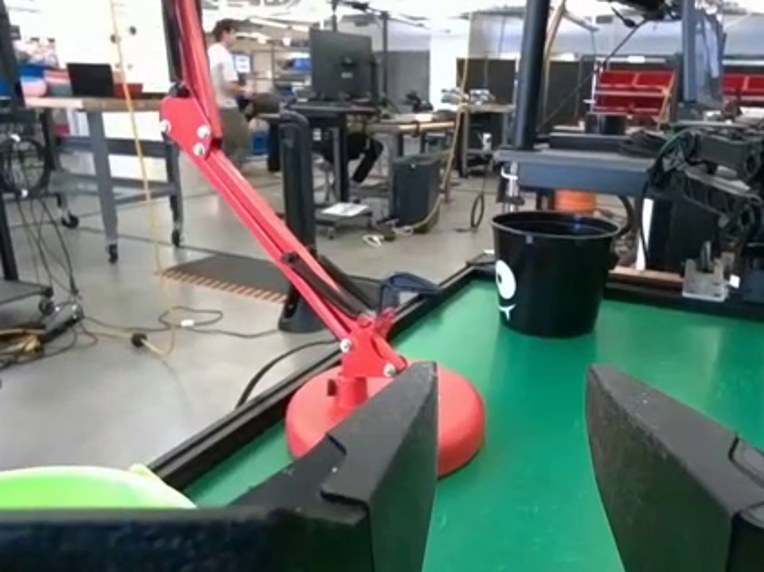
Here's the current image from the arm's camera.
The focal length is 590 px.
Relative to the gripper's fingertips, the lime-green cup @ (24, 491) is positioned 16.1 cm to the left, 7.9 cm down and 6.6 cm forward.
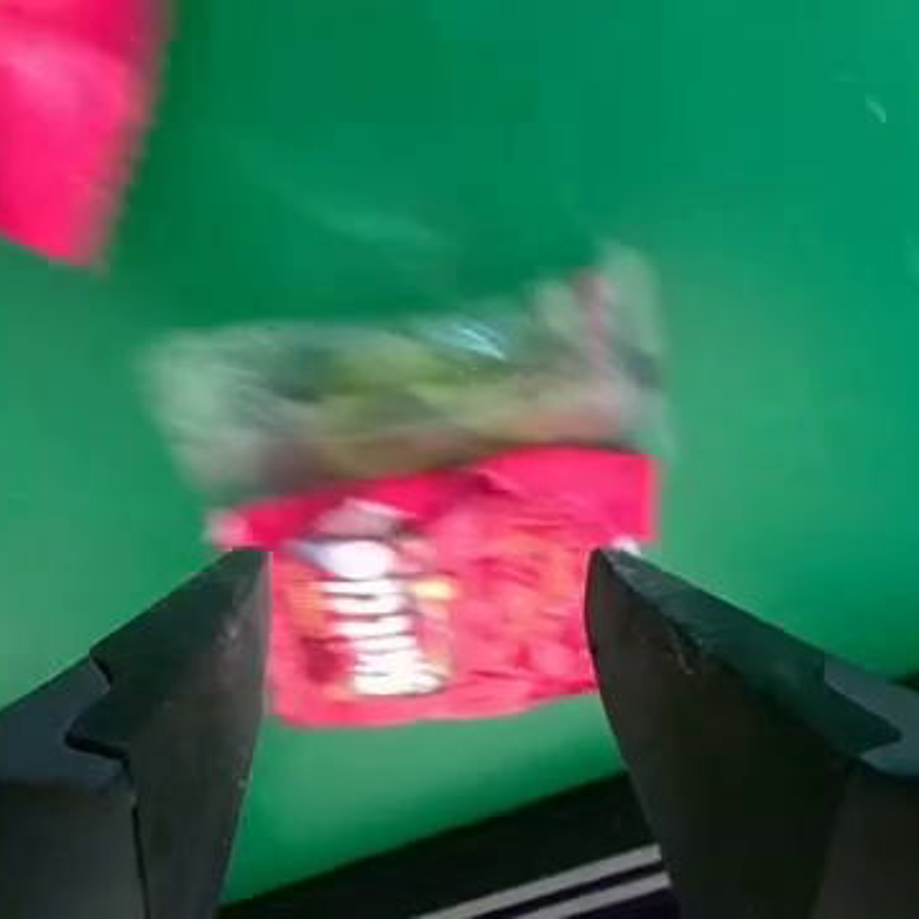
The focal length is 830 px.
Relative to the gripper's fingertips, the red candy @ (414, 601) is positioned 0.3 cm to the left, 2.3 cm down and 3.8 cm forward.
